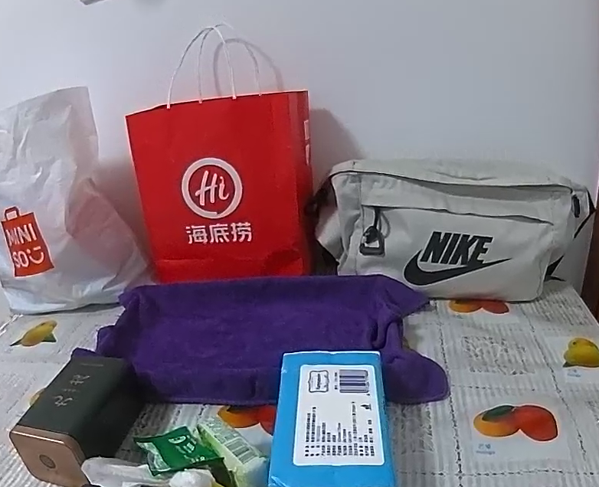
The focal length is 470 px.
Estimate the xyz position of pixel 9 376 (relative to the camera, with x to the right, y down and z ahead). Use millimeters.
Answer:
(-385, 152, 519)

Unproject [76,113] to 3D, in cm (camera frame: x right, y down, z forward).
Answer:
(-30.1, -19.2, 58.2)

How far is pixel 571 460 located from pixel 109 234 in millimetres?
639

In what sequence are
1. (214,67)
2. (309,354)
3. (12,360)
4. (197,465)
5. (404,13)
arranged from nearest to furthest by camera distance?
(197,465) → (309,354) → (12,360) → (404,13) → (214,67)

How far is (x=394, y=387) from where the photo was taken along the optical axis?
427 millimetres

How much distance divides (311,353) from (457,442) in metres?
0.155

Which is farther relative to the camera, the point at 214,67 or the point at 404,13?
the point at 214,67

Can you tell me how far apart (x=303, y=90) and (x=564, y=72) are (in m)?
0.409

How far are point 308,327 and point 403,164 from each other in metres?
0.249

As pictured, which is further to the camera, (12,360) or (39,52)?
(39,52)

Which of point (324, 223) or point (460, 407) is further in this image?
point (324, 223)

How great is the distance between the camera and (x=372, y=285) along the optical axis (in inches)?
23.73

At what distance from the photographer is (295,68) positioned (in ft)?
2.246

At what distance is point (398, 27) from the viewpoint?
0.647 meters

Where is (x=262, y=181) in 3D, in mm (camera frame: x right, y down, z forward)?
(-48, -83, 617)

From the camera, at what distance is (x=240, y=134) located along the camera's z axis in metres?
0.600

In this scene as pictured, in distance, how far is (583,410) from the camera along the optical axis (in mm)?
391

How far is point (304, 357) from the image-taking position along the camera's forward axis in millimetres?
411

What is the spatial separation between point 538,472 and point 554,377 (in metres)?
0.150

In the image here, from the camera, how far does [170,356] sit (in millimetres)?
527

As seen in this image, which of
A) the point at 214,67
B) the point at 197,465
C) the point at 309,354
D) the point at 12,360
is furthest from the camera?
the point at 214,67

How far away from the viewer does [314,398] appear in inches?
14.19

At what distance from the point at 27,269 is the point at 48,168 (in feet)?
0.510
